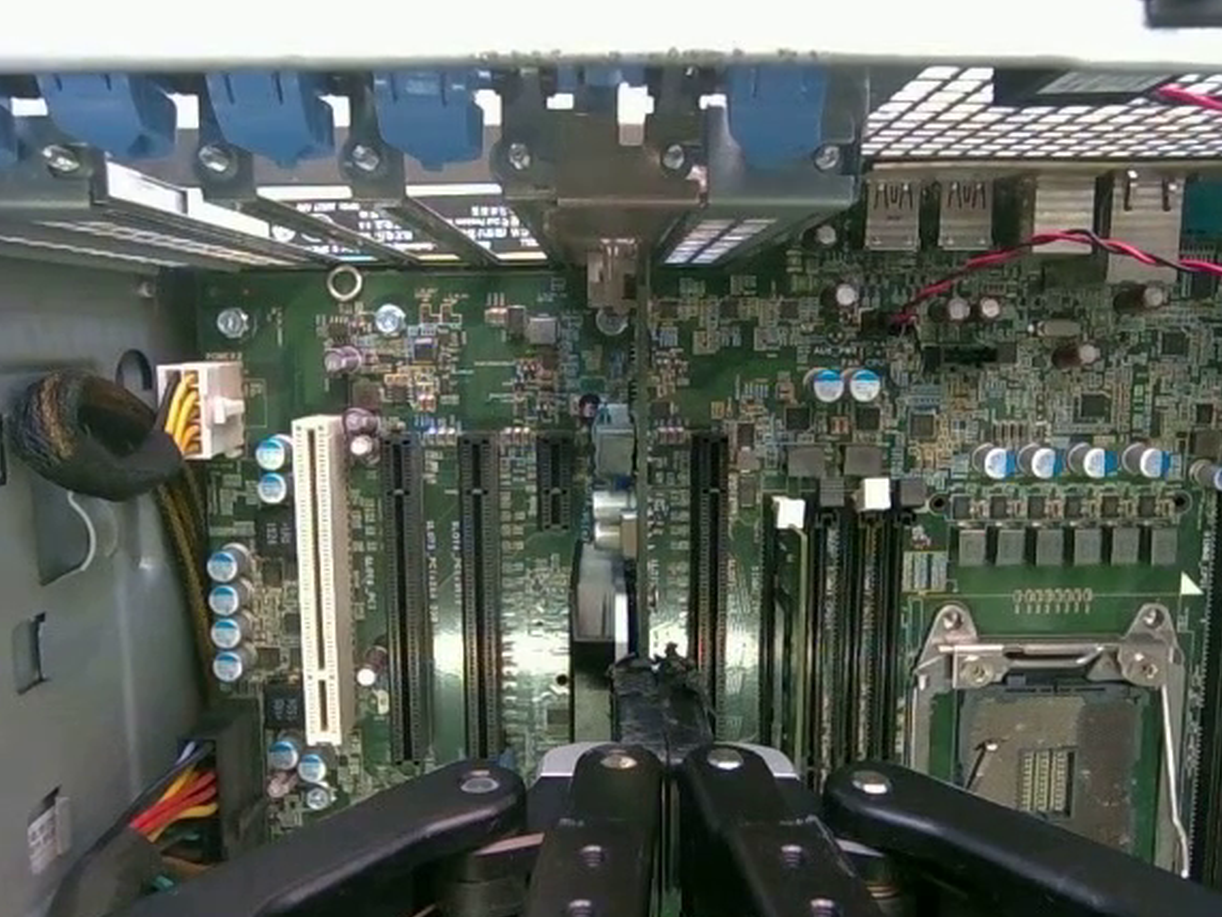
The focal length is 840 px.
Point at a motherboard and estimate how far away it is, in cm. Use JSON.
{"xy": [919, 544], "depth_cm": 22.7}
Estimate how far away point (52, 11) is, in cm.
7.1
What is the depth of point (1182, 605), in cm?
23.0
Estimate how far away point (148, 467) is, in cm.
17.7
